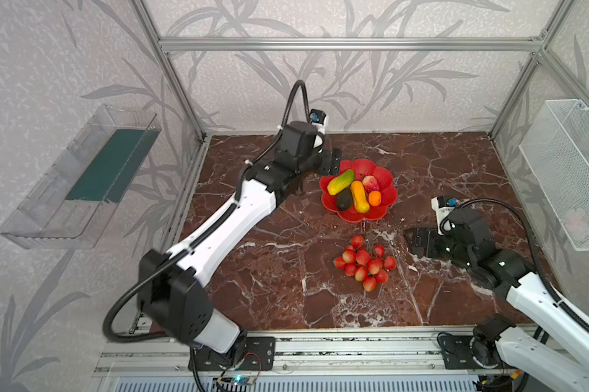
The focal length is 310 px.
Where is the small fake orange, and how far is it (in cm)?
(374, 198), 99.8 cm
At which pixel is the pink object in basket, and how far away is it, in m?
(576, 225), 0.746 m
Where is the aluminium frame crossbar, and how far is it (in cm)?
(485, 43), 98.7 cm
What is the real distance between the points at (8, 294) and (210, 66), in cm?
76.2
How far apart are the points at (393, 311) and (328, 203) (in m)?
0.366
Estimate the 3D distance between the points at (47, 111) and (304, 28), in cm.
66.4
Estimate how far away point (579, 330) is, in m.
0.461
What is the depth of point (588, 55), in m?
0.829
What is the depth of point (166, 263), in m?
0.420
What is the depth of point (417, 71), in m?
1.075
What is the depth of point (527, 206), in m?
1.083
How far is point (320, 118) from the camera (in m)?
0.688
